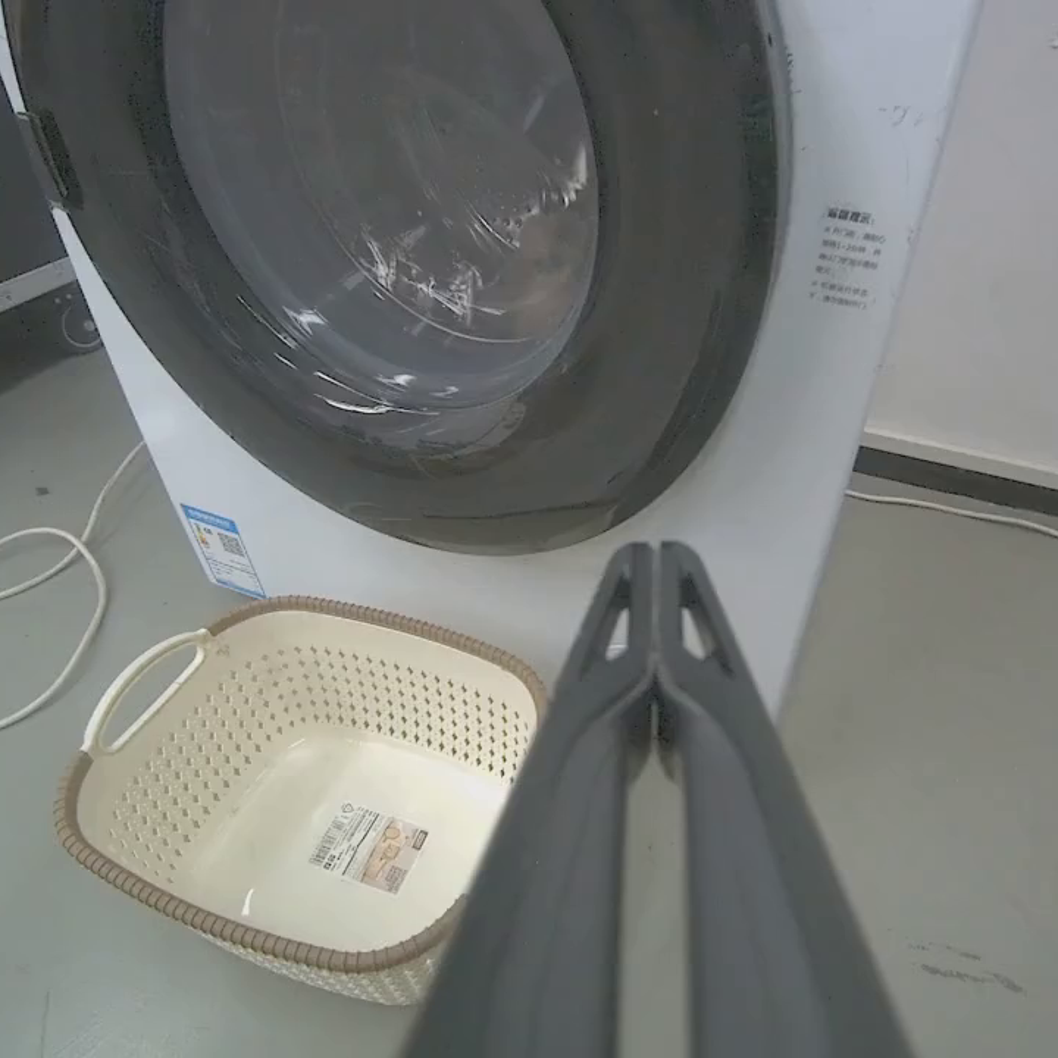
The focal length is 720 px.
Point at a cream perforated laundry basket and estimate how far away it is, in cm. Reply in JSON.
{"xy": [284, 805], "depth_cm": 61.4}
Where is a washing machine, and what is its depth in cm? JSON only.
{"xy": [487, 237], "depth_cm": 46.0}
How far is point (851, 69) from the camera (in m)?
0.307
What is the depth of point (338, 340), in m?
0.534
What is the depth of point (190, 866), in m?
0.563
